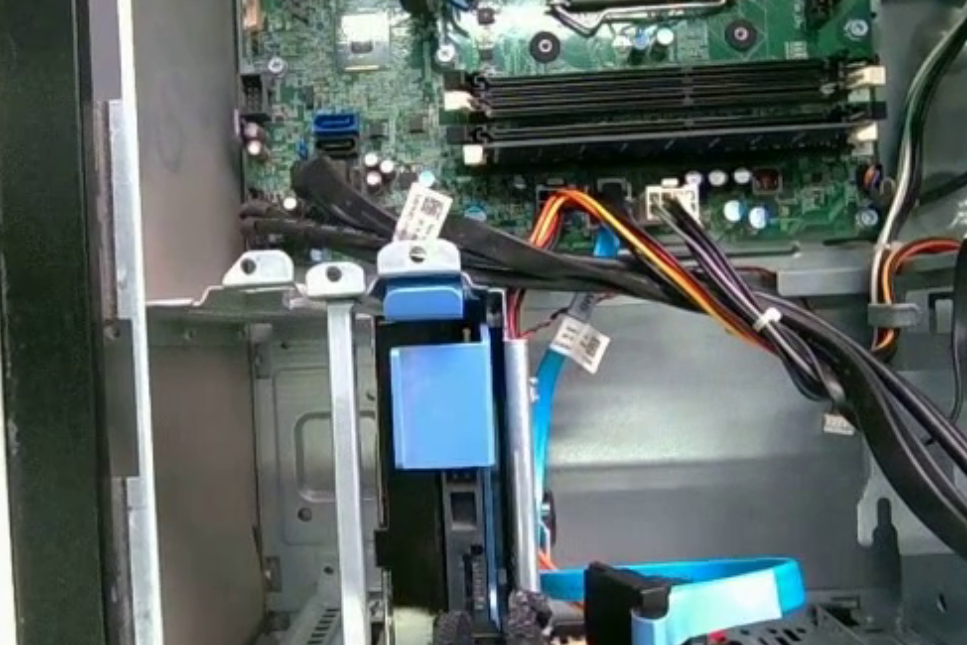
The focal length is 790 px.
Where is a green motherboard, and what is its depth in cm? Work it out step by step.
Location: (330, 42)
Edge pixels: (241, 51), (872, 51)
Apparent size = 872 − 241 = 631 px
Real size ≈ 24.3 cm
Depth = focal length × real size ÷ apparent size = 790 × 24.3 ÷ 631 = 30.4 cm
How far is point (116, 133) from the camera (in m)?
0.158
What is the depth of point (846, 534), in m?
0.315
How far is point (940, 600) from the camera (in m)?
0.279
